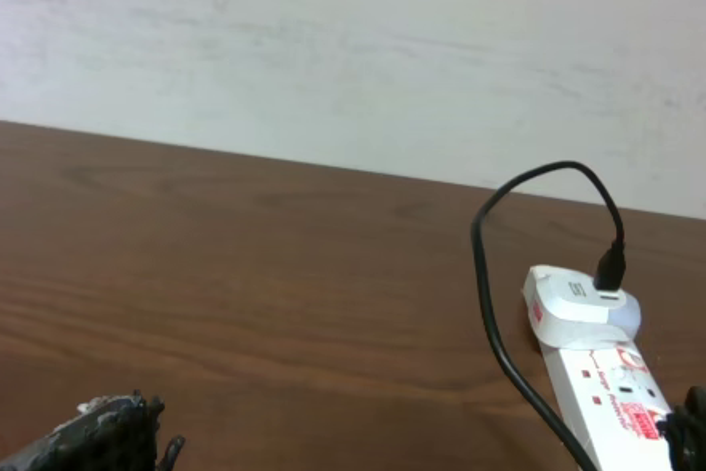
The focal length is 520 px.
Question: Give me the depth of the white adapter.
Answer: ~33.4 cm.

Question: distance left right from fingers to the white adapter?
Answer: Right: 11.6 cm.

